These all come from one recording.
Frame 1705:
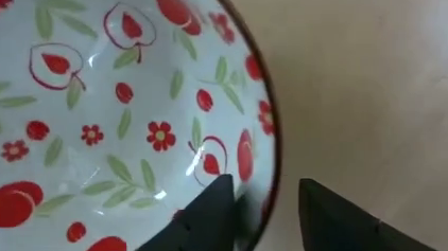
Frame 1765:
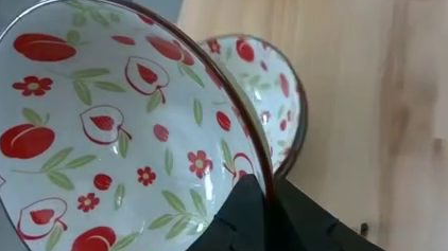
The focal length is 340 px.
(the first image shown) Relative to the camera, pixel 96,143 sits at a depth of 136 mm.
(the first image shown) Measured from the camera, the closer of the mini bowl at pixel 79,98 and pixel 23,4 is pixel 23,4.
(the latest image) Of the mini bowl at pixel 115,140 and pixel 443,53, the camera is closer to the mini bowl at pixel 115,140.
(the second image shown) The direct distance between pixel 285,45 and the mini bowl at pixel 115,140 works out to 188 mm.
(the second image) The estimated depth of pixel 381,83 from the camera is 403 mm.
